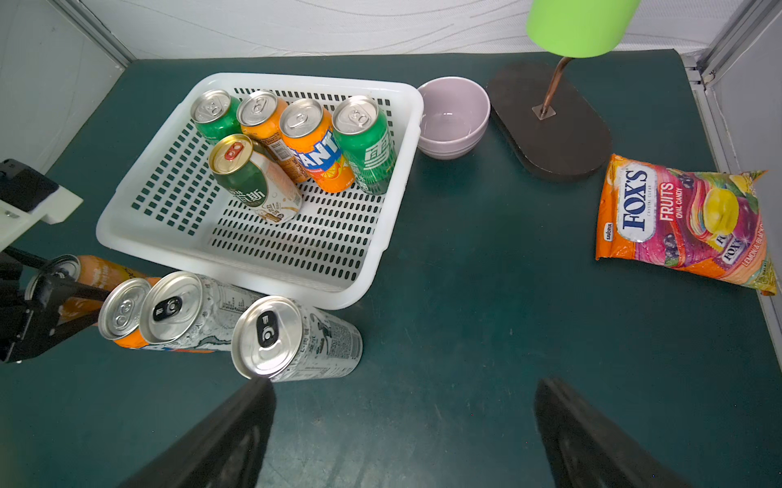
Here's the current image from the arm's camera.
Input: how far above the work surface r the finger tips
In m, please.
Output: approx. 0.232 m
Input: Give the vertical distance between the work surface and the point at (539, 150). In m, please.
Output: approx. 0.022 m
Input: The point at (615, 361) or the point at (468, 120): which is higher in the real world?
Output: the point at (468, 120)
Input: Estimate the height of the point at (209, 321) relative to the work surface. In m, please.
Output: approx. 0.136 m
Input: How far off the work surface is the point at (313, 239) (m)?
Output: approx. 0.000 m
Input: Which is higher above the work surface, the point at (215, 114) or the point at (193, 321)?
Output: the point at (193, 321)
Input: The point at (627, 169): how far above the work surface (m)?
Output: approx. 0.027 m
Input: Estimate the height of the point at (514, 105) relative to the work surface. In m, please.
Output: approx. 0.023 m
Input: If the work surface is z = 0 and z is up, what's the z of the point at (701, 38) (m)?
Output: approx. 0.029 m
